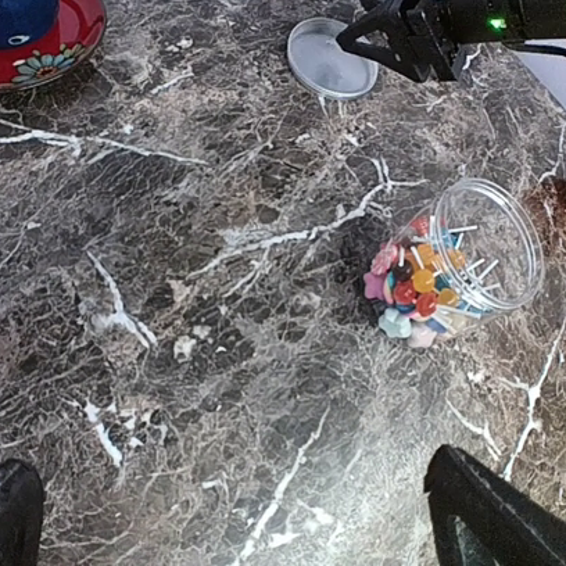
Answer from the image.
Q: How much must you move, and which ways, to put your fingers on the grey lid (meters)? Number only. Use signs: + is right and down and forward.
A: (+0.092, -0.056, +0.377)
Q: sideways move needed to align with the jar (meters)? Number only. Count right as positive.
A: +0.121
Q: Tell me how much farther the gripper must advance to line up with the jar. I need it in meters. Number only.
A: 0.175
